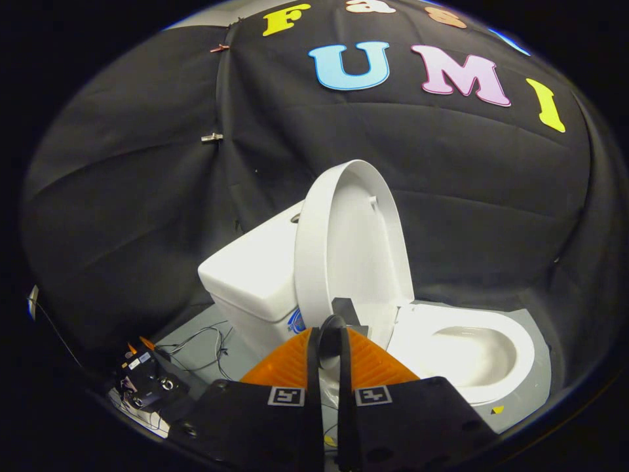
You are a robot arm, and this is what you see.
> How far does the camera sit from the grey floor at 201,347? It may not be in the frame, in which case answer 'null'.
Around 80.3 cm.
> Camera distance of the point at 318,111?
Around 72.2 cm.
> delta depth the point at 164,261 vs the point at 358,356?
Around 78.8 cm.
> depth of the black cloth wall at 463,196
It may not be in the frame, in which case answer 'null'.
Around 64.9 cm.
